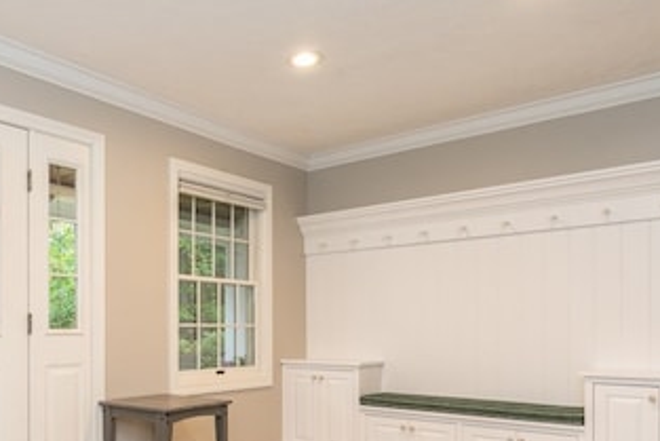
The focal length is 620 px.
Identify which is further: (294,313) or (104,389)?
(294,313)

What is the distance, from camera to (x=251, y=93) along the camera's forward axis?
4.42 meters

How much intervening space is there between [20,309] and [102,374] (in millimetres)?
724

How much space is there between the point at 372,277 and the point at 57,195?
2.83 metres

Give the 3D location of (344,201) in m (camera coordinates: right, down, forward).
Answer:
(0.10, -0.15, 5.83)

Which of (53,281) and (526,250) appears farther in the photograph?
(526,250)

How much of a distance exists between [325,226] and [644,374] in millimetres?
2680

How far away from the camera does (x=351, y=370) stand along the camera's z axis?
509 centimetres

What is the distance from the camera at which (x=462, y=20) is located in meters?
3.60

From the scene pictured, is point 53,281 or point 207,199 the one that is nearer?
point 53,281

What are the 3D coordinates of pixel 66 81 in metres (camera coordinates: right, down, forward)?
(-1.63, -0.86, 3.75)

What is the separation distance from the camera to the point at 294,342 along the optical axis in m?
5.64

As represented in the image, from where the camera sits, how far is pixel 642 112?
15.4 feet

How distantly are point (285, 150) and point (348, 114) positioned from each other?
94cm

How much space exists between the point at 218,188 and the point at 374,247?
1460mm

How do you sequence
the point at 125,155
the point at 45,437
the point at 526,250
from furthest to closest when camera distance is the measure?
the point at 526,250 > the point at 125,155 > the point at 45,437

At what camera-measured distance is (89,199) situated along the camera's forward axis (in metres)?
3.83

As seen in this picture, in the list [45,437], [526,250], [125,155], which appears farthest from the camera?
[526,250]

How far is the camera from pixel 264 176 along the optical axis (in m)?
5.51

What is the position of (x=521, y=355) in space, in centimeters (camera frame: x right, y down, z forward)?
(138, 102, 485)

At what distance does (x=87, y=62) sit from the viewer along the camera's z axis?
12.2 feet

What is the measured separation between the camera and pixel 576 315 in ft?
15.4

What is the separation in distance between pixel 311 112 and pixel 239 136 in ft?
2.18
